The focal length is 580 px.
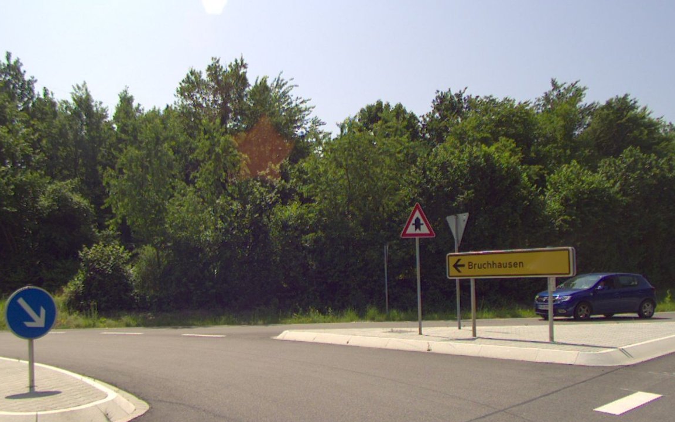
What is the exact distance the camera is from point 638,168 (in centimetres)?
3302

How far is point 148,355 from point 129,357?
0.47 metres

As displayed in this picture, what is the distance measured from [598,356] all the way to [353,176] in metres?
17.2

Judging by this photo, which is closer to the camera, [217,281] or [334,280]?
[217,281]

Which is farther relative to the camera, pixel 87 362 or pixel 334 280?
pixel 334 280

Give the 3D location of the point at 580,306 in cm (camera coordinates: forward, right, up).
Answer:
(1976, 764, -300)

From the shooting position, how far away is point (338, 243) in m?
25.4

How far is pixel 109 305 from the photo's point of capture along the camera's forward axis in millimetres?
22877

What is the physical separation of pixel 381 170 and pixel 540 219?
7.96m

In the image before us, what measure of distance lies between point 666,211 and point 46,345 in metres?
30.7

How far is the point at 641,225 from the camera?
32298 millimetres

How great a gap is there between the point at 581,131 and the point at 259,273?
1284 inches

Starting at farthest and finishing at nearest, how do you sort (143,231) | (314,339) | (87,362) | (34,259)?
(34,259) > (143,231) > (314,339) > (87,362)

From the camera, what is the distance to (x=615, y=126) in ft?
148

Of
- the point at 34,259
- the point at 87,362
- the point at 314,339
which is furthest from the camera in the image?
the point at 34,259

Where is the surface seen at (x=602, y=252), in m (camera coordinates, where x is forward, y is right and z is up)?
(31.14, 12.96, -2.09)

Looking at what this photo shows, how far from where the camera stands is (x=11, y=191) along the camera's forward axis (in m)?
26.4

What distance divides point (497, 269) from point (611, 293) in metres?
10.1

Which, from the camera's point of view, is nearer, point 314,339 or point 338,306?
point 314,339

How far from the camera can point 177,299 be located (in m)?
23.9

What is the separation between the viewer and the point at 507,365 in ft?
30.0

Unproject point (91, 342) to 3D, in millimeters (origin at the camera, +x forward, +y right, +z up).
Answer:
(13076, -5895, -3005)

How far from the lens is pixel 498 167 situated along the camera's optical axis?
28.3 m
